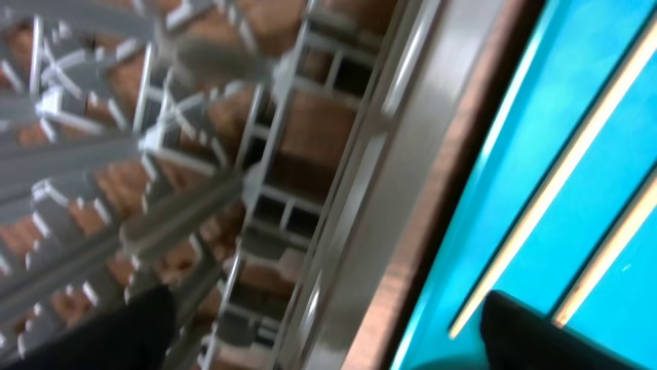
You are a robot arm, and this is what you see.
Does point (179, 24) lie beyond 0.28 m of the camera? no
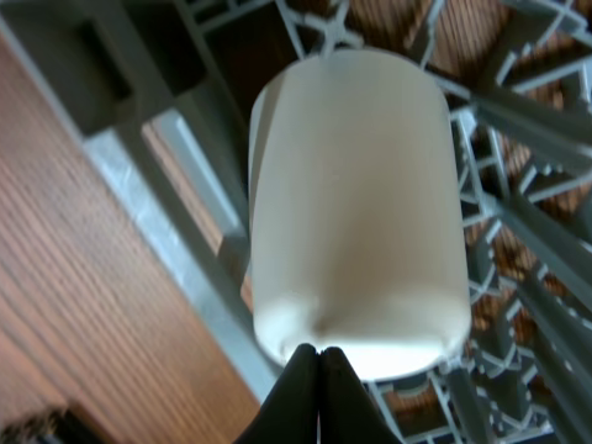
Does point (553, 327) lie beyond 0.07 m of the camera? yes
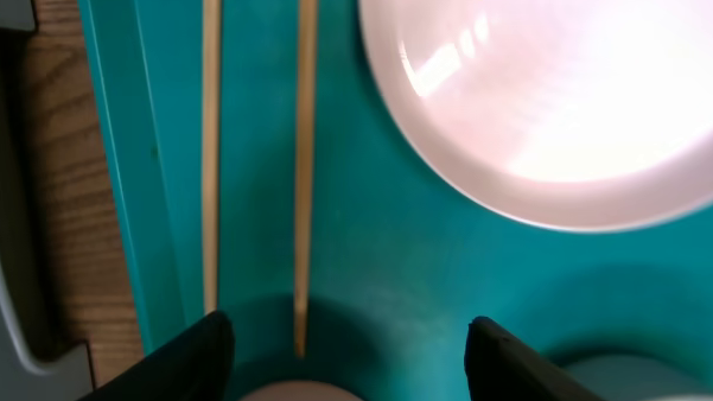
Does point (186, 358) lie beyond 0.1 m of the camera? no
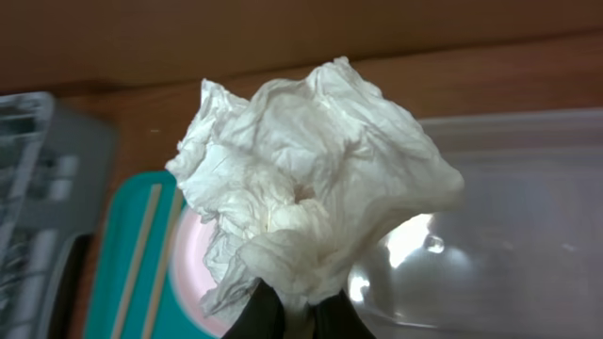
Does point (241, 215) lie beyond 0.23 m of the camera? no
